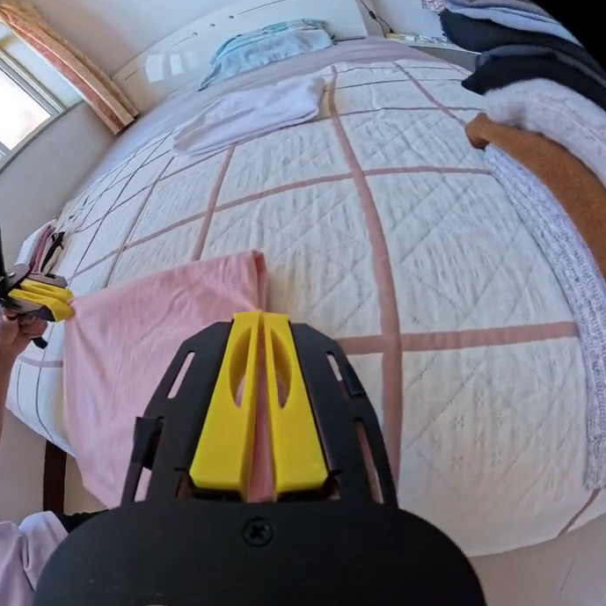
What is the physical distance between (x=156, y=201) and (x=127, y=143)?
1.032 metres

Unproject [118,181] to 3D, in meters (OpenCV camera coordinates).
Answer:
(-0.491, -0.368, 0.531)

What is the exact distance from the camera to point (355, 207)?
203 millimetres

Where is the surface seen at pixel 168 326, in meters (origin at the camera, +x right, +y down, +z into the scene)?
(-0.110, 0.017, 0.183)

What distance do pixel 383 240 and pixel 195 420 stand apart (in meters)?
0.167

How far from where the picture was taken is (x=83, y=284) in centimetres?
29.7

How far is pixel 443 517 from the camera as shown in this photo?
0.091 metres

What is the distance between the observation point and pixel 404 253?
16.7cm

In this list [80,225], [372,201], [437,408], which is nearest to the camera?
[437,408]

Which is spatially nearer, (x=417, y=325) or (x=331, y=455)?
(x=331, y=455)

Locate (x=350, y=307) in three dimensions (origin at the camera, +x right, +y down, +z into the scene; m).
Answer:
(0.030, 0.002, 0.158)

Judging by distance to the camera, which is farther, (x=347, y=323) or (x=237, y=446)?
(x=347, y=323)

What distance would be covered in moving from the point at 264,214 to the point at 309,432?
20.8cm

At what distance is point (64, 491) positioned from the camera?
0.620 m

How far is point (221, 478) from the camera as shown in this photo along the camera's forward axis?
5.0cm

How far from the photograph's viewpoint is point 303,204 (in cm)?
22.2

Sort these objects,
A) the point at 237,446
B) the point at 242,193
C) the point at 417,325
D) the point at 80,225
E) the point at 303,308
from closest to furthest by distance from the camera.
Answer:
1. the point at 237,446
2. the point at 417,325
3. the point at 303,308
4. the point at 242,193
5. the point at 80,225

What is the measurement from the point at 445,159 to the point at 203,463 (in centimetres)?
30.8

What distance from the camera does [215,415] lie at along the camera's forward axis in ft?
0.218

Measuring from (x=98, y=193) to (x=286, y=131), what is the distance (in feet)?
2.208

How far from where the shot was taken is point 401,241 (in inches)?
6.82

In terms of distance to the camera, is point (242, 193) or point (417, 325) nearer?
point (417, 325)

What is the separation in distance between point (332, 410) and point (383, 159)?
9.97 inches
